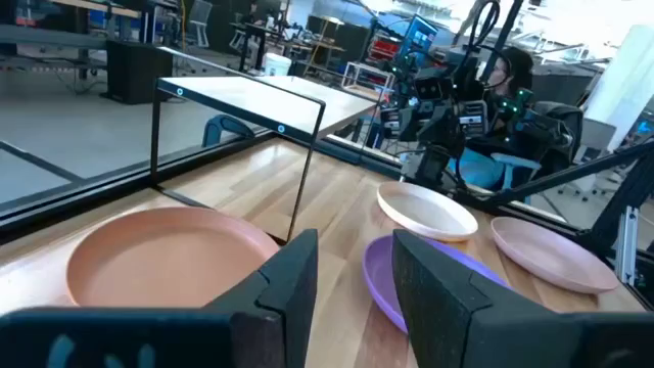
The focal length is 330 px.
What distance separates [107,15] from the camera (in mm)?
3295

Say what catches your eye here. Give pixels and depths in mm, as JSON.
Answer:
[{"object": "black frame post", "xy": [306, 168], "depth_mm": 354}, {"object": "orange-tan plate", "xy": [164, 255], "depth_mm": 333}]

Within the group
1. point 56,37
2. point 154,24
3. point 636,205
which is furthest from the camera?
point 154,24

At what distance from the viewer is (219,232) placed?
1.285ft

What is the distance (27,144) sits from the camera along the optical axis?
2121mm

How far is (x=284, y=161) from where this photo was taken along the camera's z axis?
66.5cm

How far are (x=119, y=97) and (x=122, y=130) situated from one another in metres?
0.84

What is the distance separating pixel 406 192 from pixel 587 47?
497.8cm

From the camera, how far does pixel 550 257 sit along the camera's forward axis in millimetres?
591

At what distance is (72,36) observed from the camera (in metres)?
3.00

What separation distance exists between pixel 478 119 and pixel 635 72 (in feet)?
17.32

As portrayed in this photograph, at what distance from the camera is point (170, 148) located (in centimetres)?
270.2

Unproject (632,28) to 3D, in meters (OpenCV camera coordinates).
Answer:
(3.752, -1.965, 4.065)

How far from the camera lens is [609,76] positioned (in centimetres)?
427.7

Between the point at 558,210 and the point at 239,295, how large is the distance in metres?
4.71

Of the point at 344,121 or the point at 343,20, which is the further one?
the point at 343,20

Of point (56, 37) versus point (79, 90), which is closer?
point (56, 37)

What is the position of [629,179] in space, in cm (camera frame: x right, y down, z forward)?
(57.9, -1.4, 63.0)
